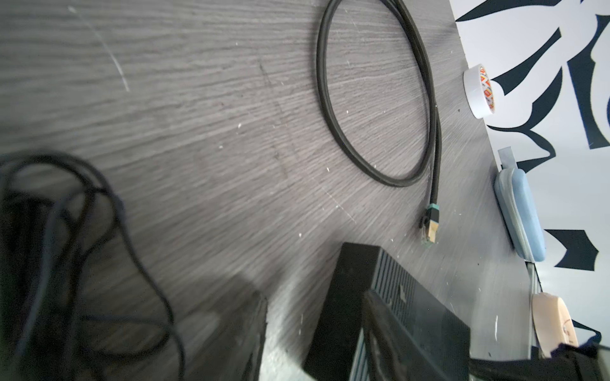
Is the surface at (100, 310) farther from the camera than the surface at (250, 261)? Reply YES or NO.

NO.

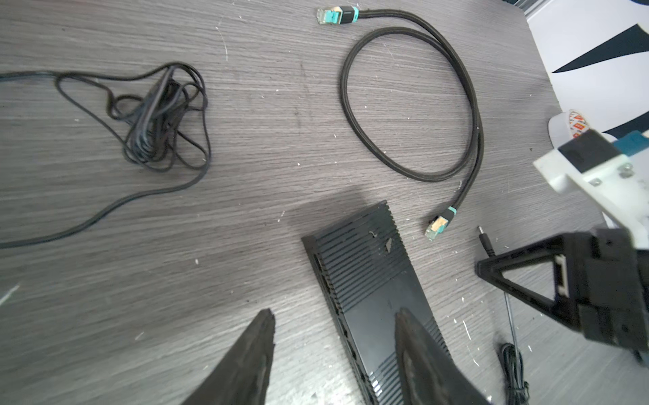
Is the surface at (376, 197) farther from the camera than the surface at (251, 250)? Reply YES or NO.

YES.

